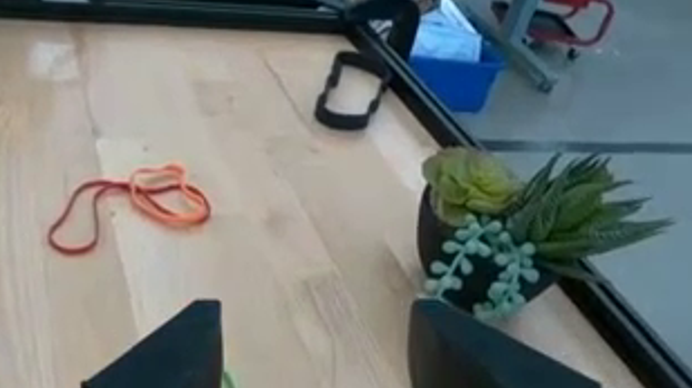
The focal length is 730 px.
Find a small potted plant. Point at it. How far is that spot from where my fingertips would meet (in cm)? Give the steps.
Where the fingertips would meet: pixel (313, 328), depth ≈ 10.9 cm
Small potted plant: pixel (511, 232), depth ≈ 42.0 cm
Forward = object depth - fingertip depth = 42.0 - 10.9 = 31.1 cm
Right of the fingertips ≈ 14.5 cm
Down from the fingertips ≈ -0.2 cm
Straight-line distance = sqrt(forward^2 + right^2 + down^2) = sqrt(31.1^2 + 14.5^2 + (-0.2)^2) = 34.3 cm
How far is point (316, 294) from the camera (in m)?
0.452
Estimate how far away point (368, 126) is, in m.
0.633
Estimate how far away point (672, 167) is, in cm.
251.1
